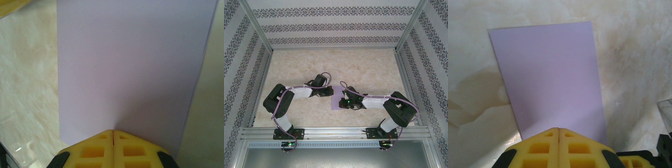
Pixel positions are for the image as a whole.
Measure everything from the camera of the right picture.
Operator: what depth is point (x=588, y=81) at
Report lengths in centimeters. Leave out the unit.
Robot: 14.1
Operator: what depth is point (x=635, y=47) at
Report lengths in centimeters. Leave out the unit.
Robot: 19.3
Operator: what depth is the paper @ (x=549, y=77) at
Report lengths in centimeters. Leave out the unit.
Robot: 11.3
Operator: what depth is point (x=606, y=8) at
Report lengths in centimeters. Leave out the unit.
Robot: 14.8
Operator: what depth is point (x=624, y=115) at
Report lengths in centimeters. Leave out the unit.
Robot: 19.3
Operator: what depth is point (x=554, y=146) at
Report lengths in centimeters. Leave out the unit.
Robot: 6.7
